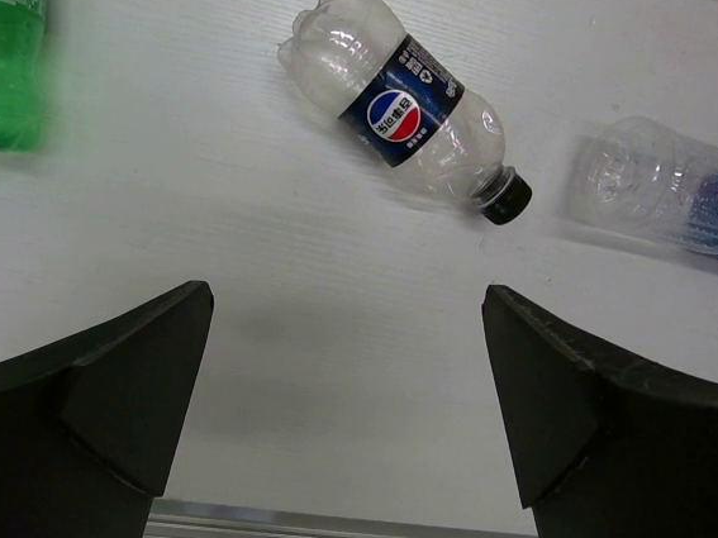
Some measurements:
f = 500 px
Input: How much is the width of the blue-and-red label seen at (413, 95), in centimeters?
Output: About 5.2 centimeters
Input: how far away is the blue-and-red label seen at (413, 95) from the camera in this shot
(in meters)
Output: About 0.240 meters
